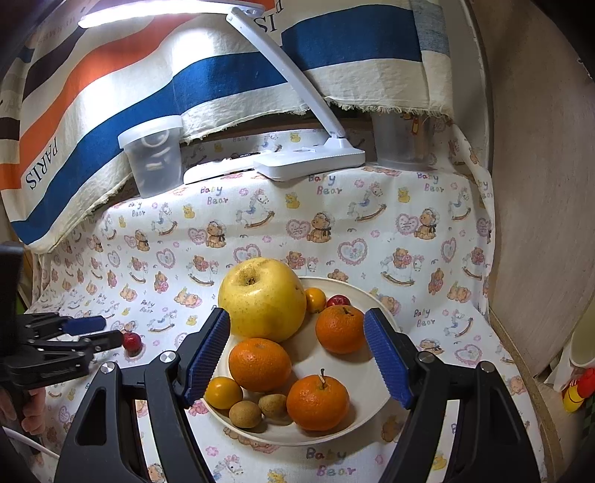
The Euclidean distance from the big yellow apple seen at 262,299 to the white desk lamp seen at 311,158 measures 15.6 centimetres.
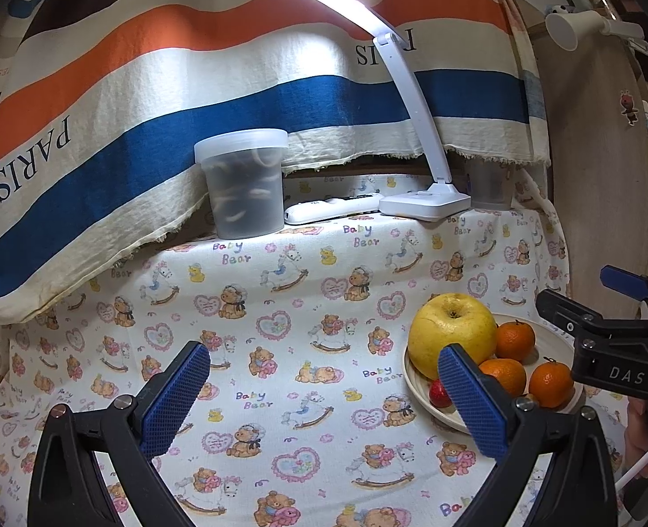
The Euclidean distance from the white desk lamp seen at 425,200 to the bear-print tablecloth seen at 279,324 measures 21.4 centimetres.
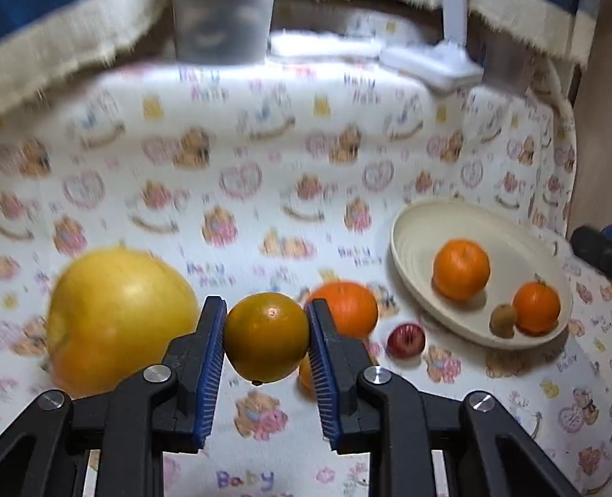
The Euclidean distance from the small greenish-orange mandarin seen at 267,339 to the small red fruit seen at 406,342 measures 14.9 centimetres.
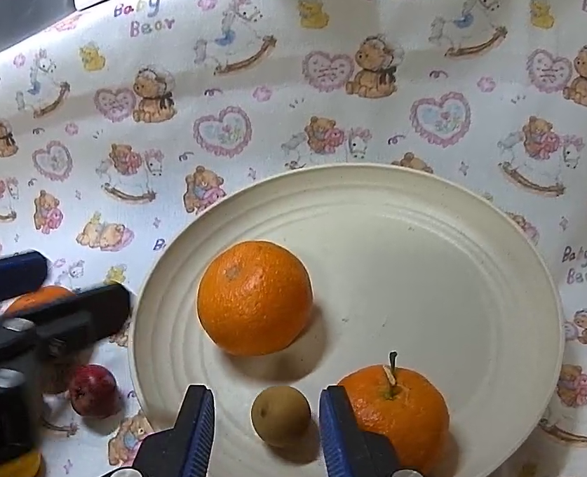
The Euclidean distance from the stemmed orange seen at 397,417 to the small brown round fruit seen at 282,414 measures 4.4 centimetres.
